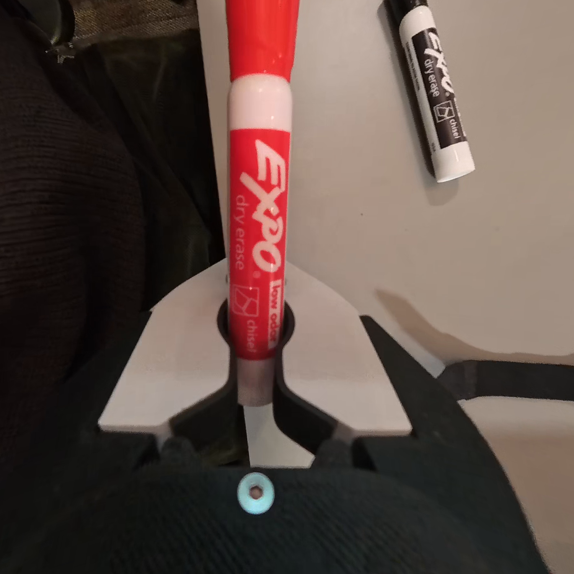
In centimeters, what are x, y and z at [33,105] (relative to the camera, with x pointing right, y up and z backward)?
(-14.7, 10.5, -16.2)

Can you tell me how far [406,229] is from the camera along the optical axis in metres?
0.195

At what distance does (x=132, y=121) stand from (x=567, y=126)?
29.6 cm

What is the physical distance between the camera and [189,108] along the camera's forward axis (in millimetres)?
248

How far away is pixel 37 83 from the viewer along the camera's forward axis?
171mm

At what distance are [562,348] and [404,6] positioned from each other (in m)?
0.216

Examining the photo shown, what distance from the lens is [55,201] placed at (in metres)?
0.158

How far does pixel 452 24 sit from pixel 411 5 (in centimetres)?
3.3

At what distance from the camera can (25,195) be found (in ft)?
0.479

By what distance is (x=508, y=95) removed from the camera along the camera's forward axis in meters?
0.192

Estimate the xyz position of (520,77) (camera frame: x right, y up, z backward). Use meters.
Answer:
(0.134, 0.122, -0.192)

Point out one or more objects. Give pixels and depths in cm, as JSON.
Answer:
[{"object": "red dry-erase marker", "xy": [259, 159], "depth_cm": 7.6}, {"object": "grey table", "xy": [486, 250], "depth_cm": 19.7}, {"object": "capped black dry-erase marker", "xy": [429, 71], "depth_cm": 17.4}]

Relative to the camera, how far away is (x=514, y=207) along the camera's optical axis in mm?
196

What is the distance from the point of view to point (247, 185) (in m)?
0.078

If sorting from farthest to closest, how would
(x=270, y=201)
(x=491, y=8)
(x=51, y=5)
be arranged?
(x=51, y=5) → (x=491, y=8) → (x=270, y=201)

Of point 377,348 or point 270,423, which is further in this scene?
point 270,423

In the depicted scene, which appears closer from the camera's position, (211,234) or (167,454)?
(167,454)

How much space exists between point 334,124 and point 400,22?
0.062 m
